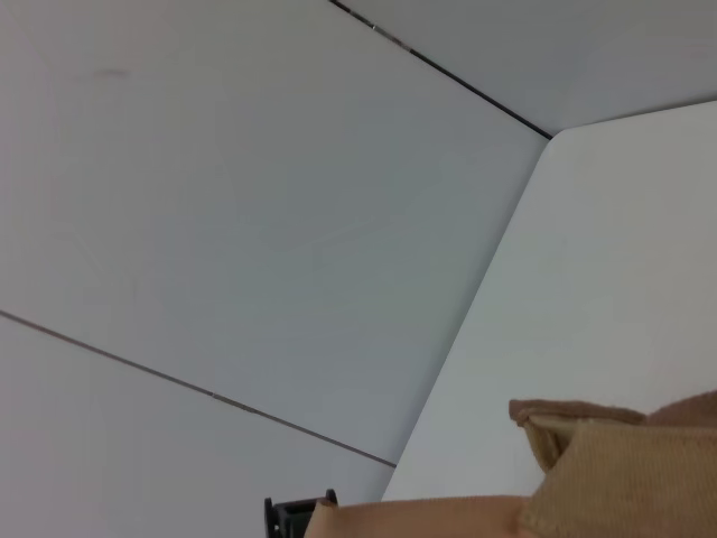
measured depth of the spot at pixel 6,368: 61.2 centimetres
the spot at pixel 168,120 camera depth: 63.2 centimetres
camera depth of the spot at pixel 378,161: 70.1 centimetres
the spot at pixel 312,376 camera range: 70.6 centimetres
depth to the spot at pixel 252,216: 66.7 centimetres
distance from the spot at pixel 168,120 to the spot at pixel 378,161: 20.9 centimetres
